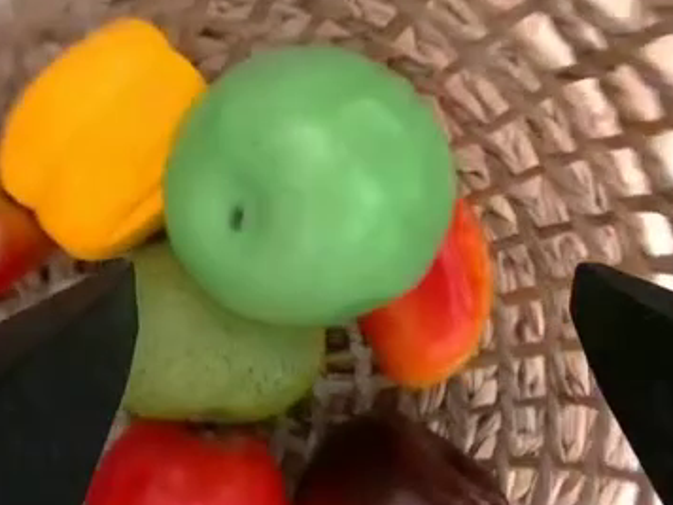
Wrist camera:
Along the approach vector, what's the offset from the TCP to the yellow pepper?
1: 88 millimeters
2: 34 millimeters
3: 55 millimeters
1
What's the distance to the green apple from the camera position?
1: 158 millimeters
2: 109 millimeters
1
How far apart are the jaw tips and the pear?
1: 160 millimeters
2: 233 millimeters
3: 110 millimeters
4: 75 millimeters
3
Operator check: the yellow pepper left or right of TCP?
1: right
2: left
2
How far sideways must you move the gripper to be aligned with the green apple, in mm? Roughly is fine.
10 millimeters to the left
